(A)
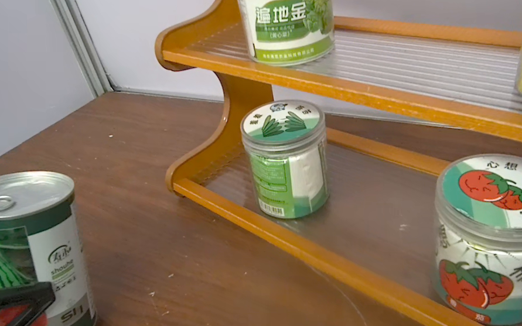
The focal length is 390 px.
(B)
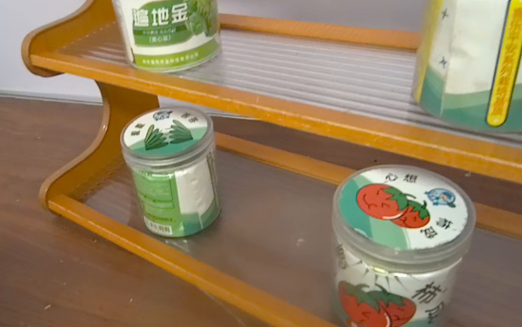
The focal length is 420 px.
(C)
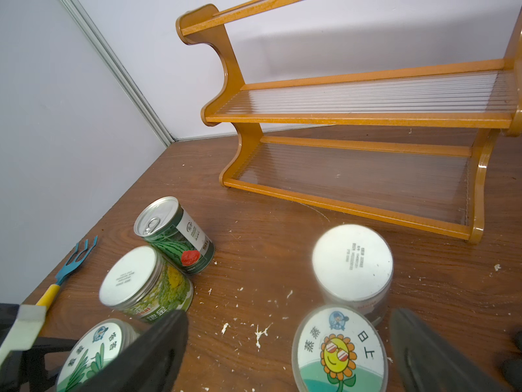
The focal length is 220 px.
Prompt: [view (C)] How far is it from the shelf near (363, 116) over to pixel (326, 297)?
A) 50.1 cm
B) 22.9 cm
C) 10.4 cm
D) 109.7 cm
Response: B

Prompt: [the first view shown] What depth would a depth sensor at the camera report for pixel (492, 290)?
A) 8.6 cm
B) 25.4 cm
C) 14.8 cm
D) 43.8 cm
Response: B

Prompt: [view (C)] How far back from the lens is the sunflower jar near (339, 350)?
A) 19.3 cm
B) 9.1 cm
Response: A

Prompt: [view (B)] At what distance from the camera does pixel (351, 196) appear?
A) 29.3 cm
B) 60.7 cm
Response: A

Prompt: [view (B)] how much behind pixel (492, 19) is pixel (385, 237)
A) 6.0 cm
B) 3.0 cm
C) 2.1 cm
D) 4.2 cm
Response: D

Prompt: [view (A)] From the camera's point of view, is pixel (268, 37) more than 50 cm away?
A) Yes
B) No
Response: B

